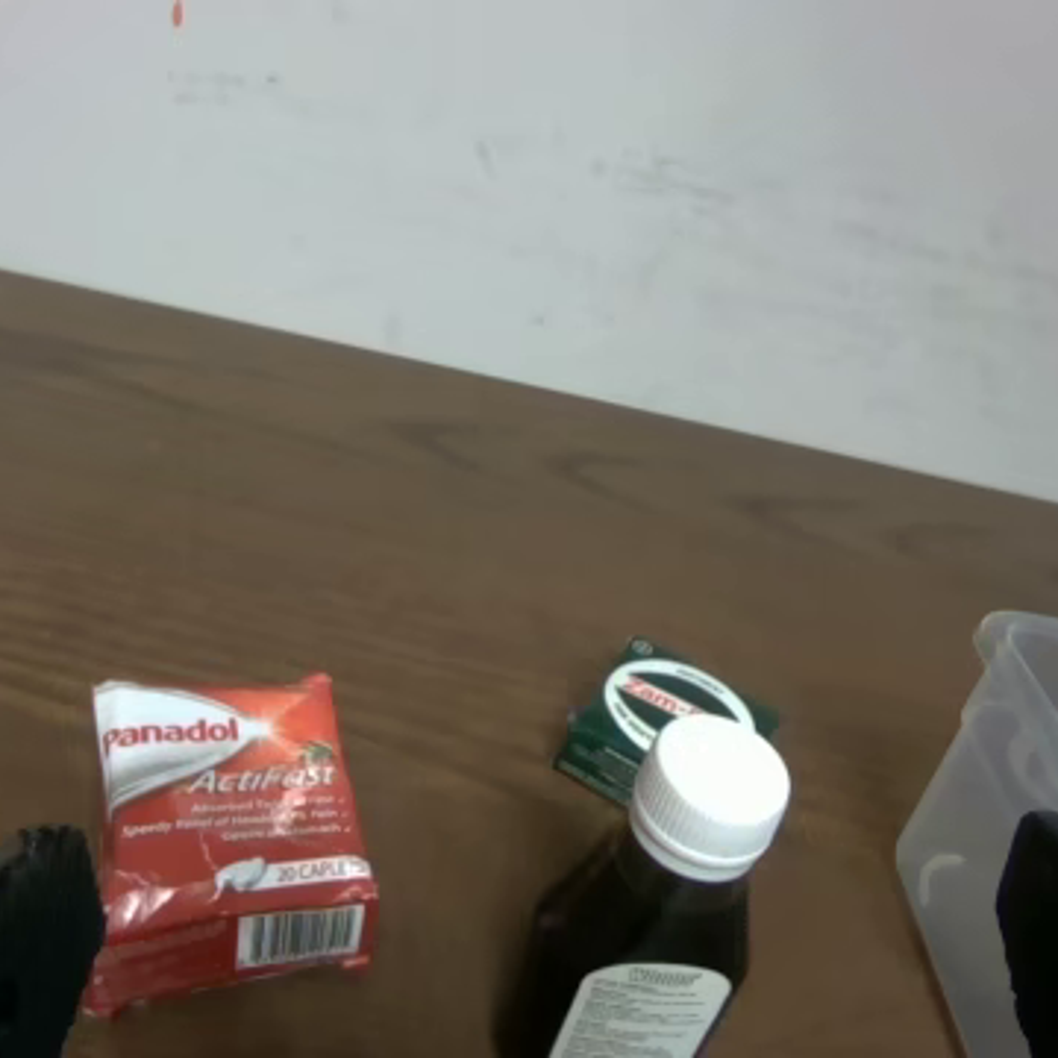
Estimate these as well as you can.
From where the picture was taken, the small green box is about 34.9 centimetres away.
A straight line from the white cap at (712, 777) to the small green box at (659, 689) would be 15.5 centimetres long.
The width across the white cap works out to 2.8 centimetres.
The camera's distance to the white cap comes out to 19.5 centimetres.
